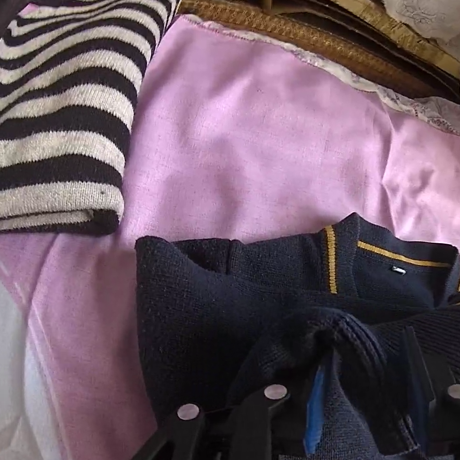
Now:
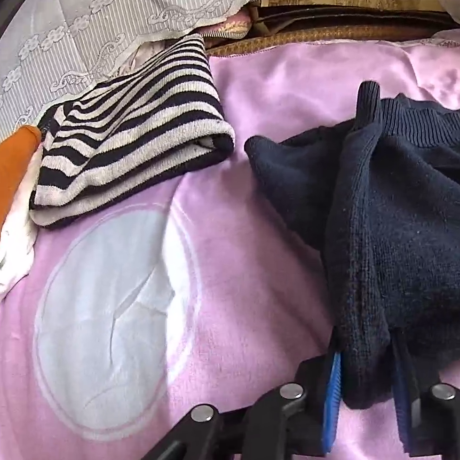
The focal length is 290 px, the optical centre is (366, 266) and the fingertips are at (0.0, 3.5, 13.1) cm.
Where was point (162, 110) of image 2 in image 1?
[47, 131]
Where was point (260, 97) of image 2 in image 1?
[190, 126]
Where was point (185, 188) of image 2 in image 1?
[51, 276]
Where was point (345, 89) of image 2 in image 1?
[298, 160]
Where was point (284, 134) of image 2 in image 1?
[189, 223]
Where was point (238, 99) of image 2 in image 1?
[165, 114]
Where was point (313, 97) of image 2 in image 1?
[254, 159]
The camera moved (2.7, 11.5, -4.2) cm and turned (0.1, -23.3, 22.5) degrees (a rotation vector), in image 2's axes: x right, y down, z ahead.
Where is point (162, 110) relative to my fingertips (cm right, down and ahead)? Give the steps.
Same point in image 1: (47, 131)
Lens distortion: too large to triangulate
Depth by eye ≈ 16.0 cm
Right of the camera ≈ -15.9 cm
Down from the camera ≈ -12.3 cm
Offset = (right, down, depth) - fingertips = (-15.9, -12.3, 16.0) - (0.0, 3.5, 13.1) = (-15.9, -15.8, 2.9) cm
Would the fingertips close on that exact spot? no
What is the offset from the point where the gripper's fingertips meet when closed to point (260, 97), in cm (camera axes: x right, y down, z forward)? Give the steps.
Same point in image 1: (190, 126)
Lens distortion: too large to triangulate
Depth by eye ≈ 24.4 cm
Right of the camera ≈ -10.8 cm
Down from the camera ≈ -17.3 cm
Offset = (right, down, depth) - fingertips = (-10.8, -17.3, 24.4) - (0.0, 3.5, 13.1) = (-10.8, -20.8, 11.3) cm
Would the fingertips close on that exact spot? no
